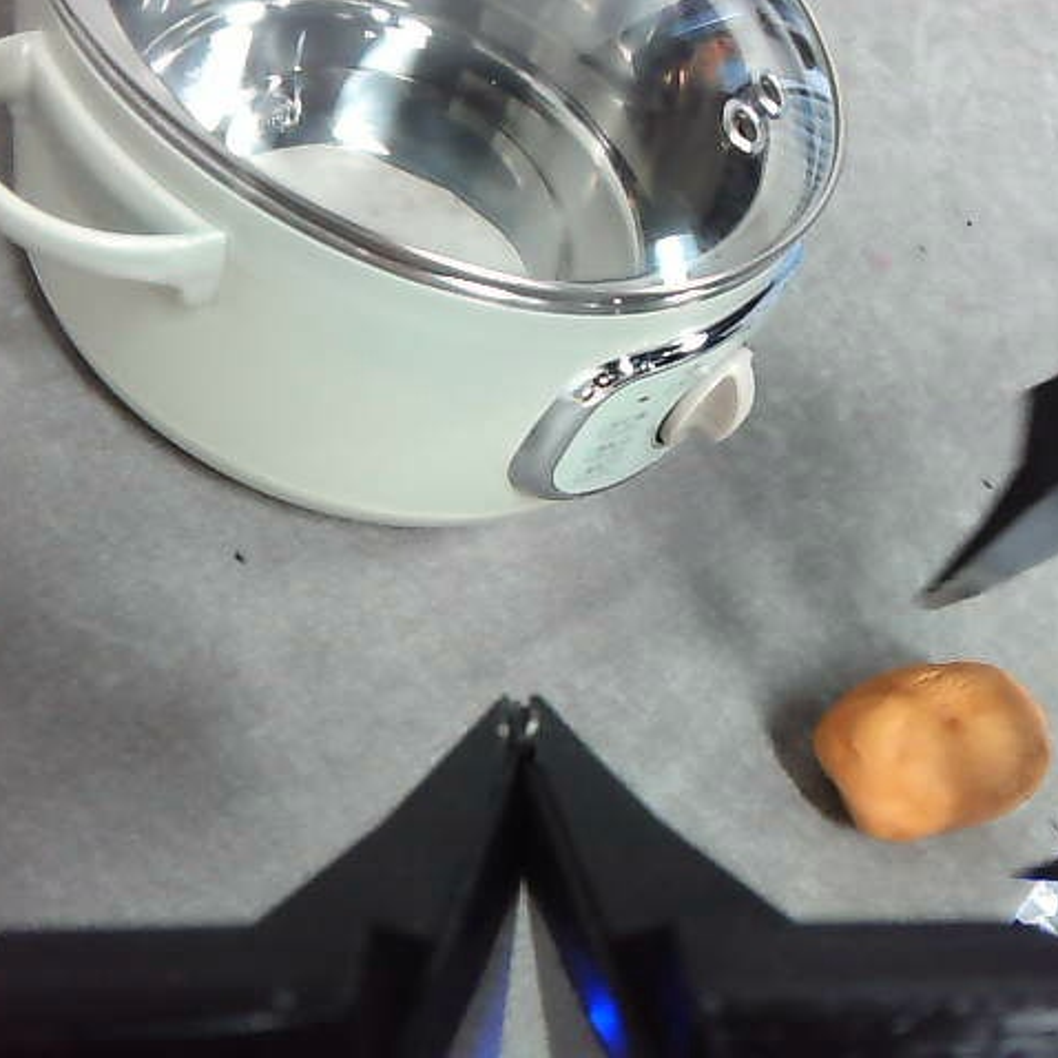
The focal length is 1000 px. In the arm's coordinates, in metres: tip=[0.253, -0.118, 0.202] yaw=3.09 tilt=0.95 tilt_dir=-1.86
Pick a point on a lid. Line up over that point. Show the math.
Lid: at (550, 151)
Spot straight below the gripper: (304, 989)
Gap right in the picture ≈ 0.059 m
Gap up in the picture ≈ 0.315 m
Picture right, in the arm's axes = (cos(yaw), sin(yaw)) = (cos(3.09), sin(3.09)) = (-0.999, 0.052)
Picture up, in the arm's axes = (-sin(yaw), cos(yaw)) = (-0.052, -0.999)
Move = gap right * picture right + gap up * picture up = 0.059 * (-0.999, 0.052) + 0.315 * (-0.052, -0.999) = (-0.075, -0.312) m
Target = tip + move = (0.253, -0.118) + (-0.075, -0.312) = (0.178, -0.430) m
Distance to move = sqrt((-0.075)^2 + (-0.312)^2) = 0.321 m
Lined up before the move (within 0.02 m)? 0.321 >= 0.02, so no
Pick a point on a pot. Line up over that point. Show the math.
Pot: at (426, 260)
Spot straight below the gripper: (304, 989)
Gap right in the picture ≈ -0.007 m (measured parallel to the ground, though from here the point appears right of the landing spot)
Gap up in the picture ≈ 0.137 m
Picture right, in the arm's axes = (cos(yaw), sin(yaw)) = (cos(3.09), sin(3.09)) = (-0.999, 0.052)
Picture up, in the arm's axes = (-sin(yaw), cos(yaw)) = (-0.052, -0.999)
Move = gap right * picture right + gap up * picture up = -0.007 * (-0.999, 0.052) + 0.137 * (-0.052, -0.999) = (0.000, -0.137) m
Target = tip + move = (0.253, -0.118) + (0.000, -0.137) = (0.253, -0.255) m
Distance to move = sqrt(0.000^2 + (-0.137)^2) = 0.137 m
Lined up before the move (within 0.02 m)? 0.137 >= 0.02, so no
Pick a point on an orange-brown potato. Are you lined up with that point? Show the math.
Orange-brown potato: at (932, 749)
Spot straight below the gripper: (304, 989)
Gap right in the picture ≈ 0.199 m
Gap up in the picture ≈ 0.077 m
Picture right, in the arm's axes = (cos(yaw), sin(yaw)) = (cos(3.09), sin(3.09)) = (-0.999, 0.052)
Picture up, in the arm's axes = (-sin(yaw), cos(yaw)) = (-0.052, -0.999)
Move = gap right * picture right + gap up * picture up = 0.199 * (-0.999, 0.052) + 0.077 * (-0.052, -0.999) = (-0.203, -0.067) m
Target = tip + move = (0.253, -0.118) + (-0.203, -0.067) = (0.050, -0.185) m
Distance to move = sqrt((-0.203)^2 + (-0.067)^2) = 0.214 m
Lined up (within 0.02 m)? 0.214 >= 0.02, so no
